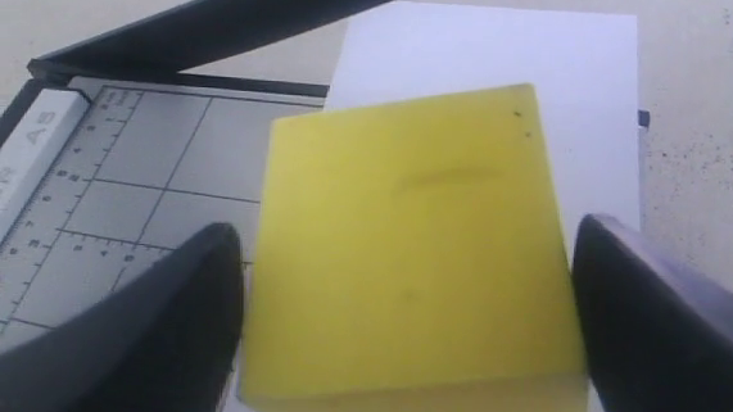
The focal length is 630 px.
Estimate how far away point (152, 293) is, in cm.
8.7
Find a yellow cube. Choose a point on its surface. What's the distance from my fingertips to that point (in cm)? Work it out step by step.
Where the fingertips would meet: pixel (416, 288), depth ≈ 12.0 cm
Yellow cube: pixel (412, 327), depth ≈ 11.0 cm
Ahead = object depth - fingertip depth = 11.0 - 12.0 = -1.0 cm
Right of the fingertips ≈ -0.1 cm
Down from the fingertips ≈ 0.4 cm
Distance = √(ahead² + right² + down²) = √((-1.0)² + (-0.1)² + 0.4²) = 1.1 cm
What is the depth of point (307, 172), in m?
0.14
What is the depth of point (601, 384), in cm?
10.5
